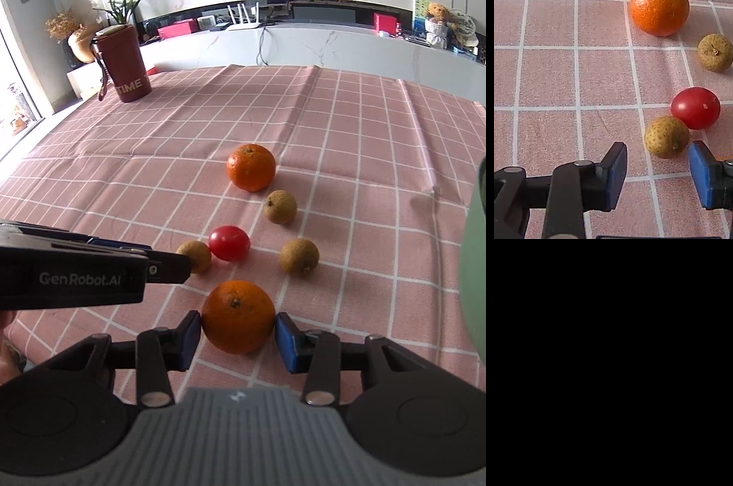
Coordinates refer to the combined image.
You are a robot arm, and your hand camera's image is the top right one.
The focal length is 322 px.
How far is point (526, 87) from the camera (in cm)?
19.0
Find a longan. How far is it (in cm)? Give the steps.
Pixel: (666, 136)
Opposite edges: (643, 136), (690, 136)
Span in pixels = 690 − 643 = 47 px
Real span ≈ 2.6 cm
Distance from the camera = focal length × real span / span in pixels = 322 × 2.6 / 47 = 17.8 cm
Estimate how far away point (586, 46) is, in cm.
21.9
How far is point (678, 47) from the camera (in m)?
0.24
